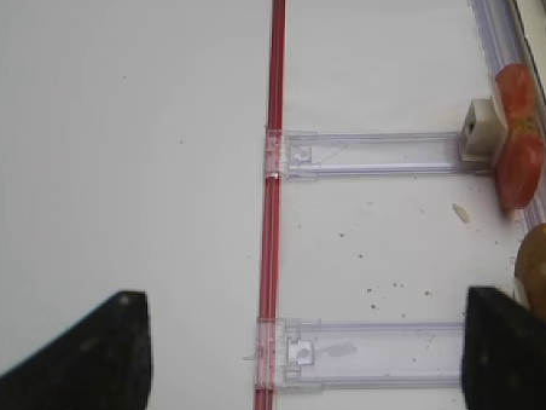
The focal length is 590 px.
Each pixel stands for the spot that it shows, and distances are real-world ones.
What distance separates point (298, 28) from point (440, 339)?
27.0 cm

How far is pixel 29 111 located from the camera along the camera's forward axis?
0.445 m

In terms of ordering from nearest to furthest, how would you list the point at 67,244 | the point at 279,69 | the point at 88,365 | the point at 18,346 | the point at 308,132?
the point at 88,365
the point at 18,346
the point at 67,244
the point at 308,132
the point at 279,69

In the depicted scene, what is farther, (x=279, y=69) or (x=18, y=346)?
(x=279, y=69)

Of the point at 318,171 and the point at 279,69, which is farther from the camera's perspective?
the point at 279,69

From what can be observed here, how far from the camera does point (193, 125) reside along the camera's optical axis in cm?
42.8

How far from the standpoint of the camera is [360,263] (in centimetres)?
36.0

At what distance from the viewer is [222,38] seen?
1.555 feet

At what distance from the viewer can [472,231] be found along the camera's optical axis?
0.365 metres

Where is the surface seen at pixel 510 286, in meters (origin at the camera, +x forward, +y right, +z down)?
(0.344, 0.140, 0.048)

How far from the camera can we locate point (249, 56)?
0.461 m

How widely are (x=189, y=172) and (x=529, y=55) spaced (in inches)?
10.20

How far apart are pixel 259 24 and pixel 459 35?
0.524 feet

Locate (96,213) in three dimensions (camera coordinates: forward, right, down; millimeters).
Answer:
(393, -115, 5)

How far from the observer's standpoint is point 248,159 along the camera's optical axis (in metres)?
0.408

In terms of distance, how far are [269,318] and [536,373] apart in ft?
0.871

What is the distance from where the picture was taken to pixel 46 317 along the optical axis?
35.7cm

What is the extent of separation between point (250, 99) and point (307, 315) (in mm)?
173

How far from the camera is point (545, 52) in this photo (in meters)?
0.443

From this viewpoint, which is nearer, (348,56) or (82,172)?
(82,172)

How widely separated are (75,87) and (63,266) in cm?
15.1

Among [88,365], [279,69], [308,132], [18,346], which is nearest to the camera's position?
[88,365]

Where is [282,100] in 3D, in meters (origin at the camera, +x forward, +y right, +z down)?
(0.433, 0.007, -0.076)
